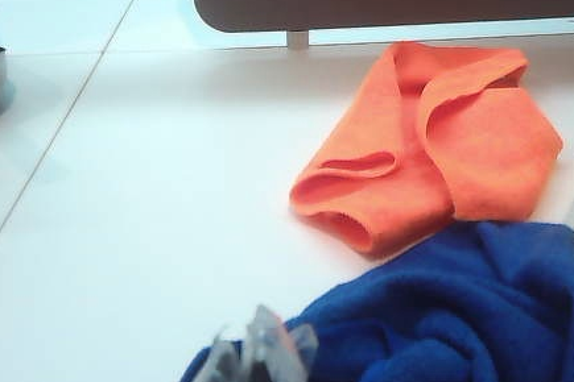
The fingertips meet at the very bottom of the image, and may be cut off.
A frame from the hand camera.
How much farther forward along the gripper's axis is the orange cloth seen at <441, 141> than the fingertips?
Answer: About 0.29 m.
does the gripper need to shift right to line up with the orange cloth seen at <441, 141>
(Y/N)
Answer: Y
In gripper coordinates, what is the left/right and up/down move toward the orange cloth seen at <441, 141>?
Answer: 0.10 m right / 0.12 m down.
